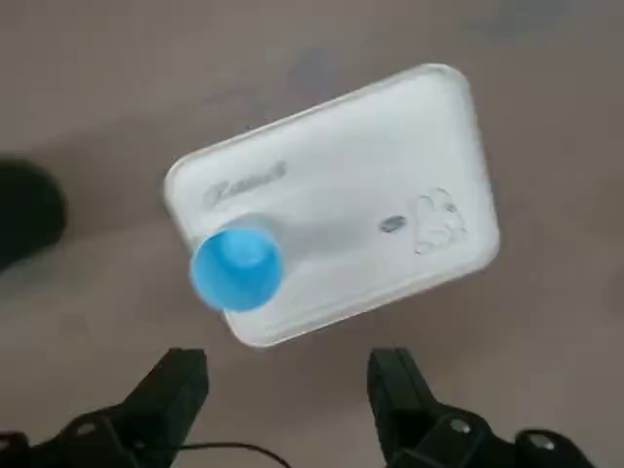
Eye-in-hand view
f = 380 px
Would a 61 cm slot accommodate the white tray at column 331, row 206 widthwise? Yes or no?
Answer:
Yes.
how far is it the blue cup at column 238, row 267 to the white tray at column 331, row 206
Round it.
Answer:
About 11 cm, straight-line.
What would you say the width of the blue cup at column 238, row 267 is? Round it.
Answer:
My estimate is 8 cm.
